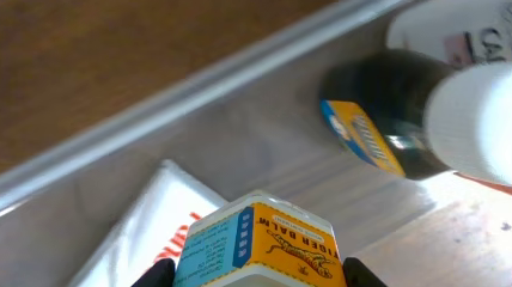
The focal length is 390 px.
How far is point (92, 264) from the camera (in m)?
0.178
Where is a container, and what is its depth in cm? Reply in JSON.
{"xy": [260, 273], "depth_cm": 7.3}
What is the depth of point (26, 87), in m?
0.184
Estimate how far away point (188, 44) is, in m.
0.191
